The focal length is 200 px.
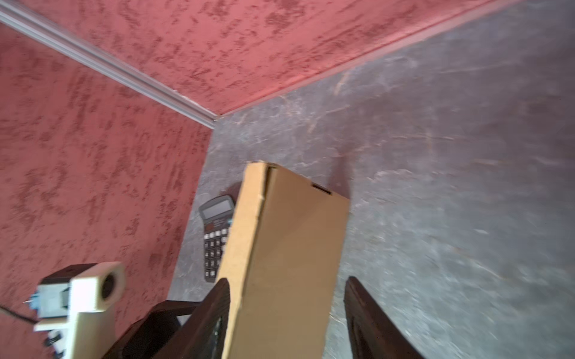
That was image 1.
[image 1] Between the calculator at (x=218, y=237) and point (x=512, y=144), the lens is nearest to point (x=512, y=144).
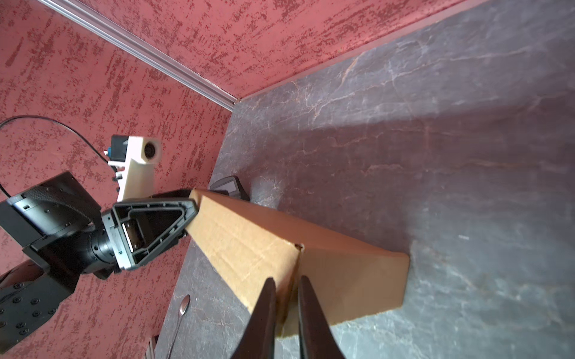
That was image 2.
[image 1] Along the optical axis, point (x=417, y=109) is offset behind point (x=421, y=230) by 3 cm.
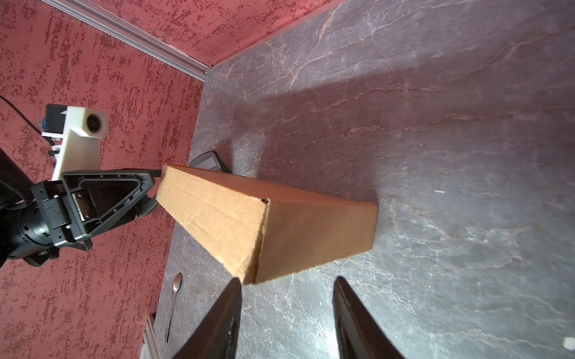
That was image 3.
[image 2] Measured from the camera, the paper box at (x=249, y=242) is 13 cm away.
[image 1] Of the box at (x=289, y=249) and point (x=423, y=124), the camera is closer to the box at (x=289, y=249).
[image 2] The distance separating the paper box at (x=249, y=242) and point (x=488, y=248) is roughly 17 cm.
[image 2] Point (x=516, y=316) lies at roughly 13 cm from the camera.
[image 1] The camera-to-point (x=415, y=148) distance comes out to 22 cm.
